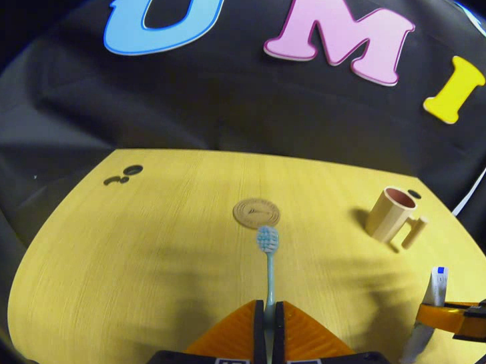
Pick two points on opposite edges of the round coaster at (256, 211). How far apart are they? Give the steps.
Physical size ≈ 9.2 cm
Edges: (233, 213), (279, 213)
Apparent size = 279 − 233 = 46 px
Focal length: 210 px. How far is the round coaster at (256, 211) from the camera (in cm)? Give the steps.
Distance = focal length × physical size / apparent size = 210 × 9.2 / 46 = 42.0 cm
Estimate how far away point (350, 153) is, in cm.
61.5
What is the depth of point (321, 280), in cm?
31.0
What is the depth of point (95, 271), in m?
0.232
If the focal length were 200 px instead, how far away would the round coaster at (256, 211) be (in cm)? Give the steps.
Distance = focal length × physical size / apparent size = 200 × 9.2 / 46 = 40.0 cm
